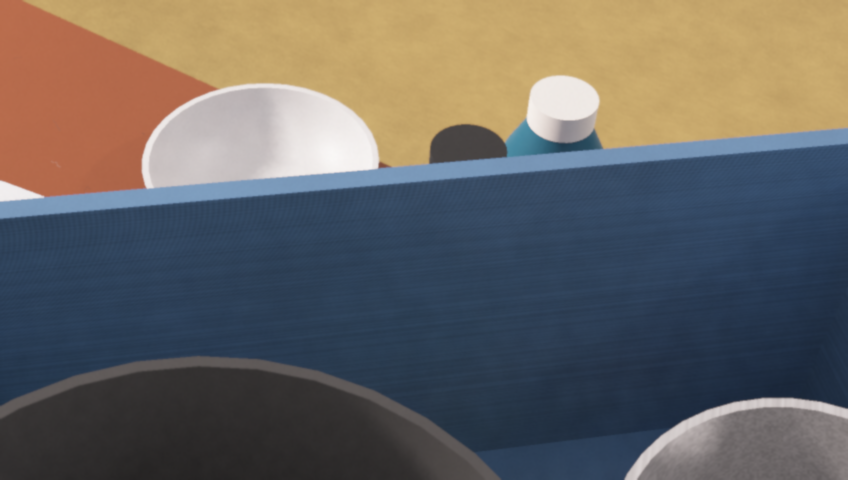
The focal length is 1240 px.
Estimate the camera's range to the point at (296, 118). I need it in mm. Digits only.
Answer: 667
In this picture, how far from the camera is the point at (472, 47) in mm? Digits only.
Answer: 1813
What distance is the point at (689, 130) from the camera at in mm? Digits only.
Answer: 1708
The point at (101, 183) — depth in mm? Digits only.
Answer: 653
Compared with the point at (776, 342), is the point at (303, 161) farther from the camera? True or false?
Answer: true
Let me know the depth of the point at (575, 162). I need it in mm. Digits only.
Answer: 429
